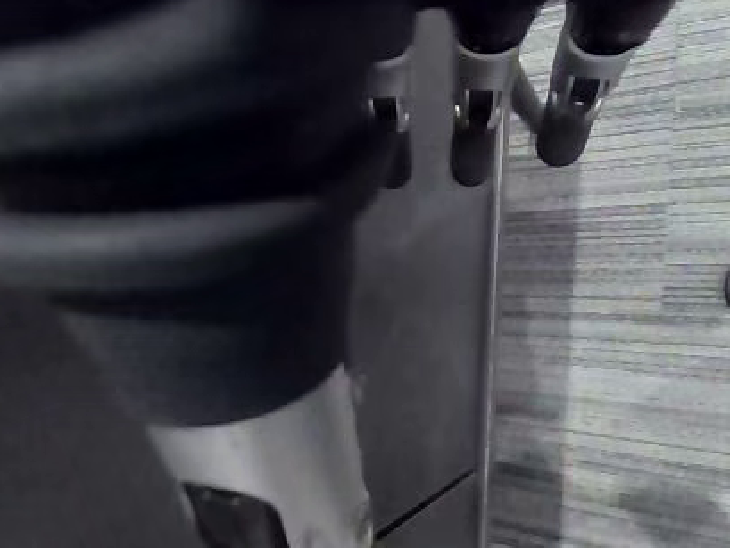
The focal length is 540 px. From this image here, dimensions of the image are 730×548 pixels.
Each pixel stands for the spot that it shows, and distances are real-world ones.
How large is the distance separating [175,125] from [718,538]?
617mm

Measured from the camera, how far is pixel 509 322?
600mm

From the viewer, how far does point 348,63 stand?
58 millimetres

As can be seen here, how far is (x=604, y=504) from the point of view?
1.752 feet

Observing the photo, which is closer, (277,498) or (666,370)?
(277,498)

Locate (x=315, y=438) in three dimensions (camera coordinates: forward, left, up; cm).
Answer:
(6.6, 0.6, -2.1)

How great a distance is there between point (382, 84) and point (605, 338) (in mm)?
502

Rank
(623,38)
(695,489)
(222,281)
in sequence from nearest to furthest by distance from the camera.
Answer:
(222,281) → (623,38) → (695,489)

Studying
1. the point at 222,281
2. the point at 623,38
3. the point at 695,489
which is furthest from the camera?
the point at 695,489

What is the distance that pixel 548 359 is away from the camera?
574mm

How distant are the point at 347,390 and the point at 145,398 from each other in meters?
0.024

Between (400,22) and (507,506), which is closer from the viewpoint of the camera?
(400,22)

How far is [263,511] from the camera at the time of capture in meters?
0.066

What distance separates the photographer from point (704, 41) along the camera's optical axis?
52.7 centimetres

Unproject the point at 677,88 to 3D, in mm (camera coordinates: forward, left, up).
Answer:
(535, -312, 184)

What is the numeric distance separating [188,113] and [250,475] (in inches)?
1.63

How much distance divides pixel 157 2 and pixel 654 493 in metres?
0.606

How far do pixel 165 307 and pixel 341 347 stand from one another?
21 mm

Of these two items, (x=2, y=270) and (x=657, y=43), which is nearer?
(x=2, y=270)

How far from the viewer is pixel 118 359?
0.063m

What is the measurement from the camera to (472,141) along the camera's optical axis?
17.5cm

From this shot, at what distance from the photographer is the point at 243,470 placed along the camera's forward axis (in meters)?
0.064

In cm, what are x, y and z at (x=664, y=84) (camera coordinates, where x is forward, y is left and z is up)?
(54.1, -30.2, 19.0)
